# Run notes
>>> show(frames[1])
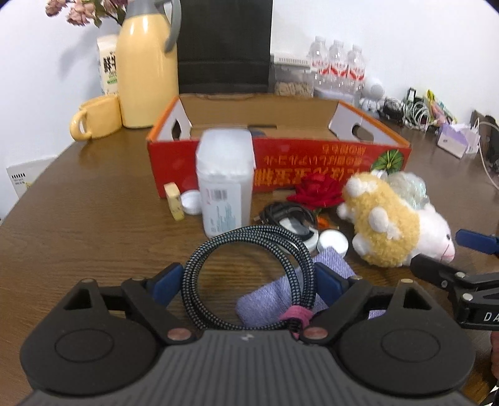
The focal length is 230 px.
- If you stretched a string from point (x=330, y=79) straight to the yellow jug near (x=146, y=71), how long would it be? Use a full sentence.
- Measured point to point, point (x=330, y=79) and the yellow jug near (x=146, y=71) are 51.4cm apart.
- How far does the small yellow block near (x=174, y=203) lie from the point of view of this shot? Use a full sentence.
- The depth of the small yellow block near (x=174, y=203) is 21.4cm.
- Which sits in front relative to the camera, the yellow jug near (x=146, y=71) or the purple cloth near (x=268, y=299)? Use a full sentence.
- Looking at the yellow jug near (x=146, y=71) and the purple cloth near (x=268, y=299), the camera sits closer to the purple cloth.
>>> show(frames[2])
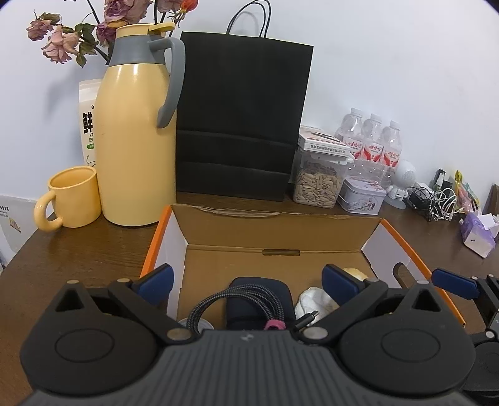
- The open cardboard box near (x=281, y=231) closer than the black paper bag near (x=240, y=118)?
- Yes.
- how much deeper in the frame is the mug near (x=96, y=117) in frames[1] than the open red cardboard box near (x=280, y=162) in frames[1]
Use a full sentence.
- The distance from the camera to the mug near (x=96, y=117) in frames[1] exceeds that to the open red cardboard box near (x=280, y=162) in frames[1] by 14.5cm.
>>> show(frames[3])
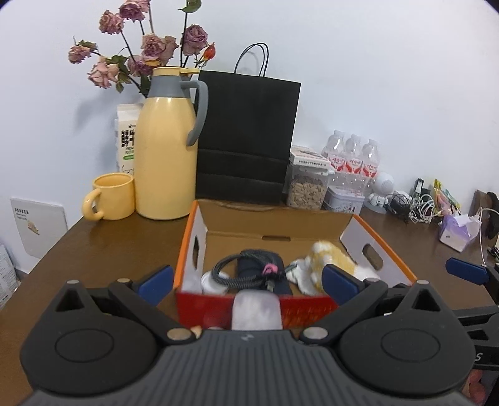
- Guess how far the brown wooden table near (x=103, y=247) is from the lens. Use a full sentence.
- The depth of the brown wooden table near (x=103, y=247) is 35.7cm.
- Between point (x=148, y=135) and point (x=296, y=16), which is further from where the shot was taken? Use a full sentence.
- For point (x=296, y=16) versus point (x=148, y=135), the deeper object is point (x=296, y=16).
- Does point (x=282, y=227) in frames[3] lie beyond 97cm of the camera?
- No.
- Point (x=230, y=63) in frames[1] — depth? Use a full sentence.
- Point (x=230, y=63) in frames[1] sits 50.6cm from the camera.
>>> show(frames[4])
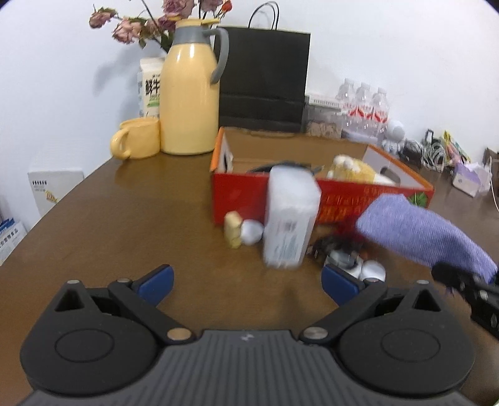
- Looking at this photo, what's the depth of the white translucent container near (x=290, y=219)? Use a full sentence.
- Looking through the camera, the white translucent container near (x=290, y=219) is about 19.1cm away.
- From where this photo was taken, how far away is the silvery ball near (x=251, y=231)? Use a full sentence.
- From the look of it, the silvery ball near (x=251, y=231) is 25.9cm from the camera.
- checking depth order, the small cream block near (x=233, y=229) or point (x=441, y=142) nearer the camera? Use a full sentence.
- The small cream block near (x=233, y=229) and point (x=441, y=142) differ in depth, and the closer of them is the small cream block near (x=233, y=229).
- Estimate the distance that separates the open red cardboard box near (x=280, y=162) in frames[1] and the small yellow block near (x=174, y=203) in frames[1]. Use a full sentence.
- The open red cardboard box near (x=280, y=162) in frames[1] and the small yellow block near (x=174, y=203) in frames[1] sit about 11.6cm from each other.
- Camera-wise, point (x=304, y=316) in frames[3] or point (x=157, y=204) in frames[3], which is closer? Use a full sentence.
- The nearer to the camera, of point (x=304, y=316) in frames[3] and point (x=157, y=204) in frames[3], is point (x=304, y=316) in frames[3].
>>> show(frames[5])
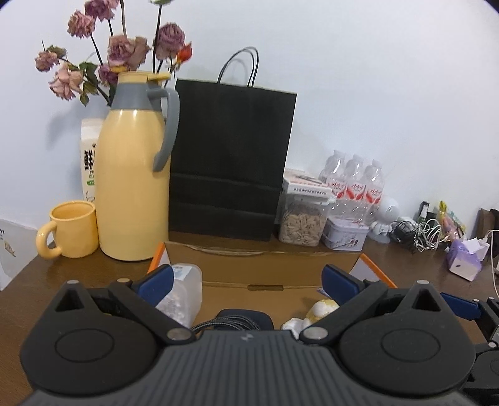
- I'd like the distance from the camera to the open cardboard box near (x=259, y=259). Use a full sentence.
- Along the camera's viewing axis, the open cardboard box near (x=259, y=259) is 34.5cm out.
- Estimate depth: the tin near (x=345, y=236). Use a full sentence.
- Along the camera's viewing axis, the tin near (x=345, y=236) is 52.3cm out.
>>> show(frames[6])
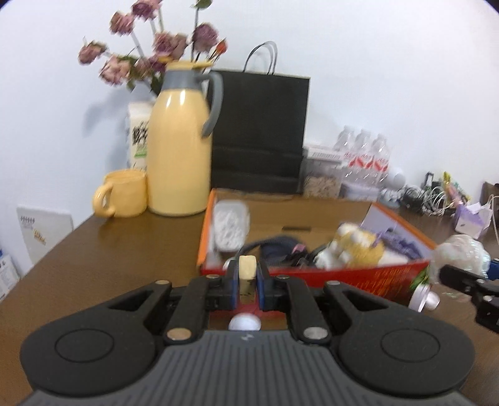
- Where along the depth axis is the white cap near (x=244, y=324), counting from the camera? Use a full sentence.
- Looking through the camera, the white cap near (x=244, y=324) is about 21.1cm away.
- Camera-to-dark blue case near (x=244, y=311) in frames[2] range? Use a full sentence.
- The distance from the camera to the dark blue case near (x=244, y=311) in frames[2] is 21.3cm.
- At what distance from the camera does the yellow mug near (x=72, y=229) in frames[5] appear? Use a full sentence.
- The camera depth at the yellow mug near (x=72, y=229) in frames[5] is 31.1cm.
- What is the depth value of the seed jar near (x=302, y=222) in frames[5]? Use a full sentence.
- The seed jar near (x=302, y=222) in frames[5] sits 50.9cm from the camera.
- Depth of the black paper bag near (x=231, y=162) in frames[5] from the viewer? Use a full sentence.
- Measured from the camera, the black paper bag near (x=231, y=162) in frames[5] is 47.5cm away.
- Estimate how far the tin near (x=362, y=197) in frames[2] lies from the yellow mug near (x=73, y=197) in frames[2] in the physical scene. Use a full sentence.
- Measured point to point, the yellow mug near (x=73, y=197) in frames[2] and the tin near (x=362, y=197) in frames[2] are 56.7cm apart.
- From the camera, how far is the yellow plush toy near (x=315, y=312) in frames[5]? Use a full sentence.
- The camera depth at the yellow plush toy near (x=315, y=312) in frames[5] is 24.8cm.
